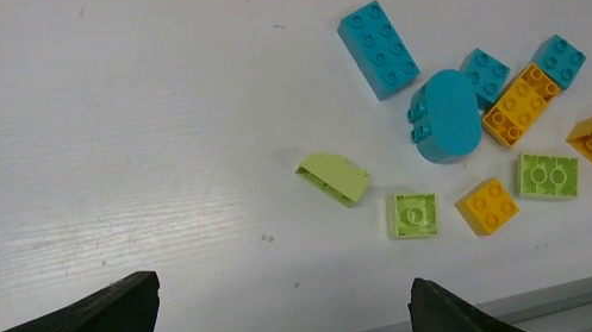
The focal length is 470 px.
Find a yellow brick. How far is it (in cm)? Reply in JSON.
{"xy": [486, 207], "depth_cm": 34.7}
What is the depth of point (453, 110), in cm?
33.2
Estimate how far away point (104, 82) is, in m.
0.333
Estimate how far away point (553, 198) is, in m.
0.368
